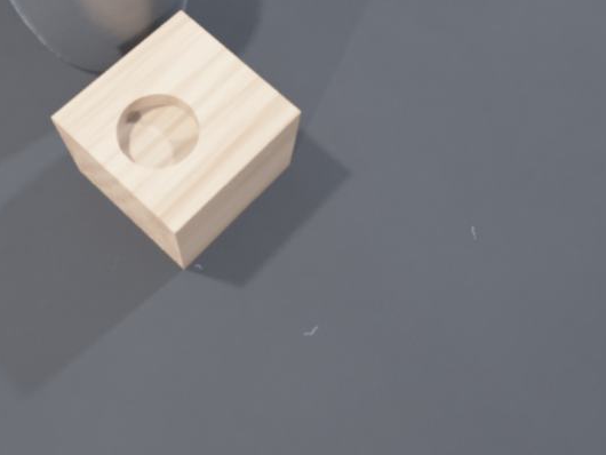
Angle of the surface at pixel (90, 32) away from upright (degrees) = 3°
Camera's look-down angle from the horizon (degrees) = 72°
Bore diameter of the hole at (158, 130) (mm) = 36 mm
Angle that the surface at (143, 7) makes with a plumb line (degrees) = 1°
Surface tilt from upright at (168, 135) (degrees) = 90°
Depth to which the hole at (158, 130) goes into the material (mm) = 10 mm
